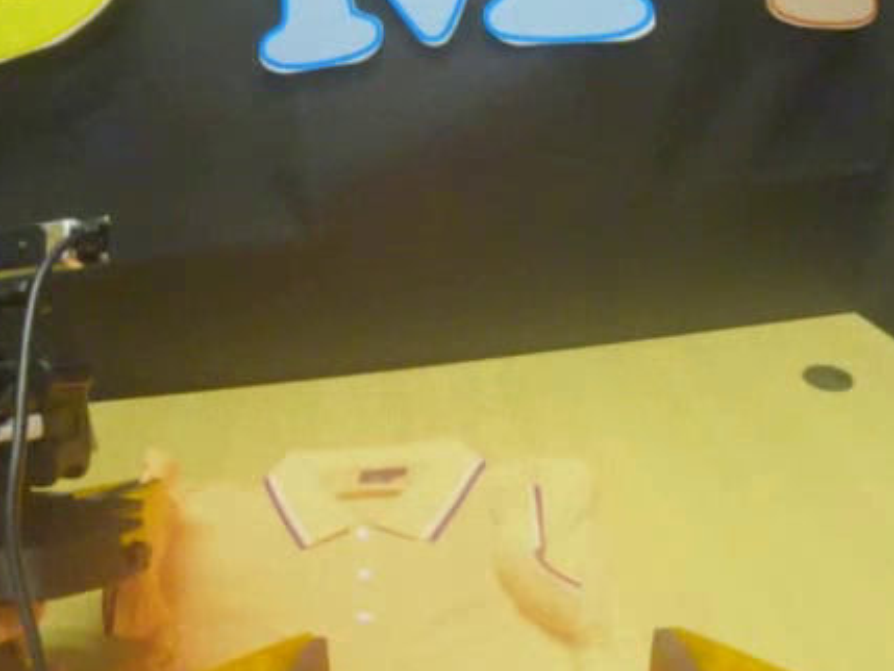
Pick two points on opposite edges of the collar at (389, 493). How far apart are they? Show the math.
Physical span ~ 15.6 cm
Opposite edges: (273, 503), (472, 487)
Span in pixels = sqrt((472 - 273)**2 + (503 - 487)**2) = 200 px
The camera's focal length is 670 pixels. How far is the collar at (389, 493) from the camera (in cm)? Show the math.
Depth = focal length * physical span / span in pixels = 670 * 15.6 / 200 = 52.3 cm
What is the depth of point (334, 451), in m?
0.552
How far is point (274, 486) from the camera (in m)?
0.501
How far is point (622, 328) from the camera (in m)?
0.710
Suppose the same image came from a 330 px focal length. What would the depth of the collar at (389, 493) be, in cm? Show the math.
Depth = focal length * physical span / span in pixels = 330 * 15.6 / 200 = 25.7 cm
